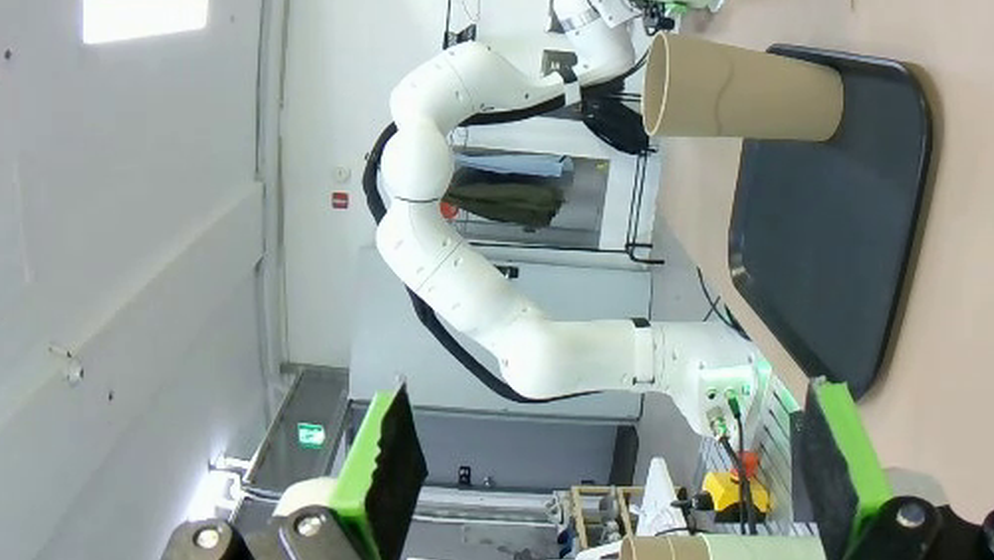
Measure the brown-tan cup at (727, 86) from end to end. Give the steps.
Actual size ≈ 16.8 cm
Opposite edges: (646, 84), (842, 90)
Size in pixels = √((842 - 646)² + (90 - 84)²) = 196 px
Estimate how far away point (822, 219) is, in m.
0.602
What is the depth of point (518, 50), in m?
4.217
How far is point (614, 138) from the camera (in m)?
4.296
